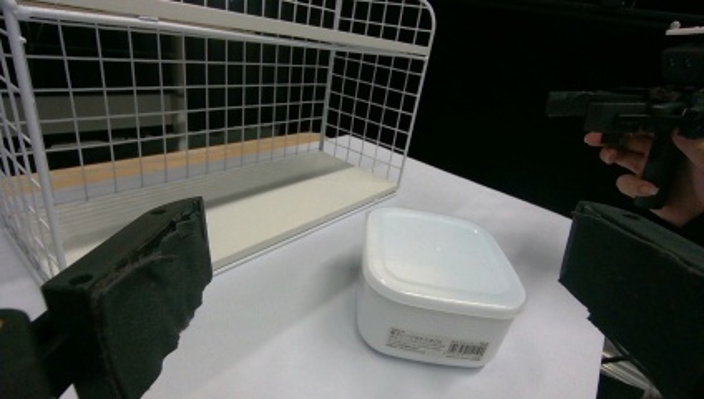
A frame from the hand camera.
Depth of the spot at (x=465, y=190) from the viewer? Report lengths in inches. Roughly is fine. about 23 in
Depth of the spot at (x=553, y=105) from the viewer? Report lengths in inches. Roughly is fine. about 15 in
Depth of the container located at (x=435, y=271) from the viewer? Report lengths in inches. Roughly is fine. about 10 in
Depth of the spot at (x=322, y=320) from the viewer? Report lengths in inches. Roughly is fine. about 11 in
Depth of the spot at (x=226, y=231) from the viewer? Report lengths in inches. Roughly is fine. about 13 in
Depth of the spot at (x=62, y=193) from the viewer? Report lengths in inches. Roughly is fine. about 15 in
